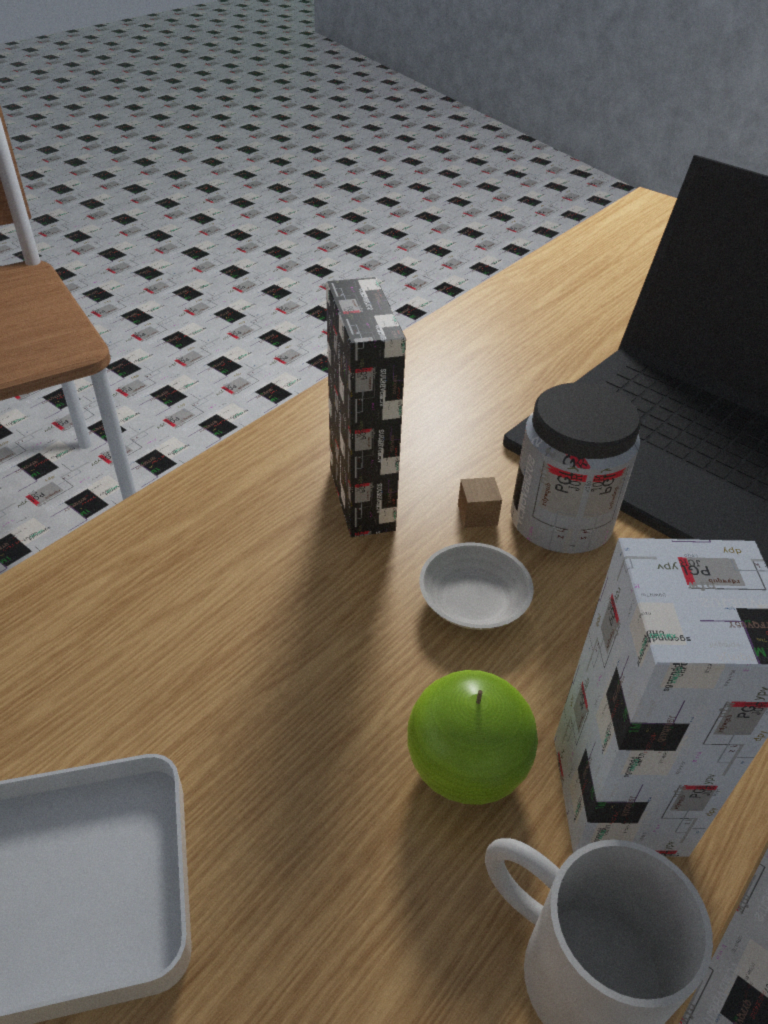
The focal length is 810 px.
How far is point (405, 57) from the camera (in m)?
4.08
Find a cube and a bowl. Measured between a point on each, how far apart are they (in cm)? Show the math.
Cube: at (479, 502), depth ≈ 63.6 cm
Bowl: at (476, 585), depth ≈ 60.3 cm
Difference across the image ≈ 6.2 cm
Depth difference = 63.6 − 60.3 = 3.3 cm
Straight-line distance = √(difference across the image² + depth difference²) = √(6.2² + 3.3²) = 7.0 cm
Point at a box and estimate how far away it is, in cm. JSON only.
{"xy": [364, 402], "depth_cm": 55.4}
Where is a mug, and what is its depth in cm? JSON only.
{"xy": [608, 932], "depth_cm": 42.8}
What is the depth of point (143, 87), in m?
3.88
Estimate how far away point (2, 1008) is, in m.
0.40
